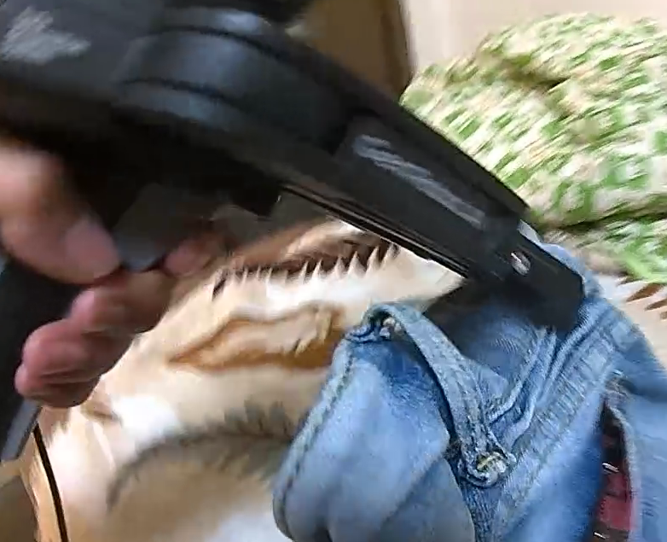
Estimate depth: the point at [316, 506].
=> roughly 9.0 cm
distance from camera to the point at [571, 127]?
=> roughly 53.9 cm
Taking 10 cm as the threshold, is the point at [240, 525] beyond it from the camera?
=> yes
I'm checking: the point at [187, 203] further than 6 cm from the camera?
=> yes
